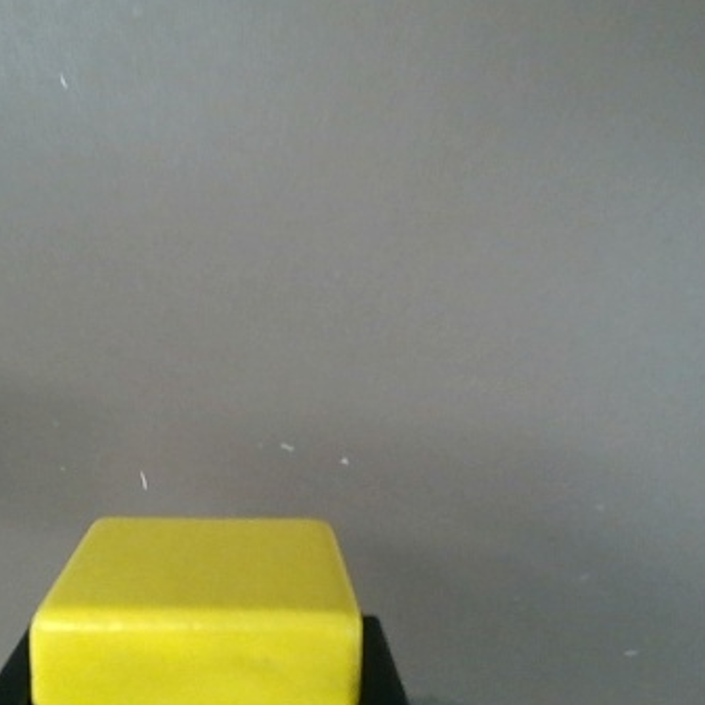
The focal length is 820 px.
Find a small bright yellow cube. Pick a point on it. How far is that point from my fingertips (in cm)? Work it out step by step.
Where the fingertips would meet: at (214, 659), depth ≈ 16.4 cm
Small bright yellow cube: at (194, 643), depth ≈ 12.0 cm
Forward = object depth - fingertip depth = 12.0 - 16.4 = -4.4 cm
Right of the fingertips ≈ 0.0 cm
Down from the fingertips ≈ -1.8 cm
Total distance = √(forward² + right² + down²) = √((-4.4)² + 0.0² + (-1.8)²) = 4.8 cm
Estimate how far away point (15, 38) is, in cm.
27.7
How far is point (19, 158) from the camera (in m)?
0.28
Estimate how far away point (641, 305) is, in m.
0.28
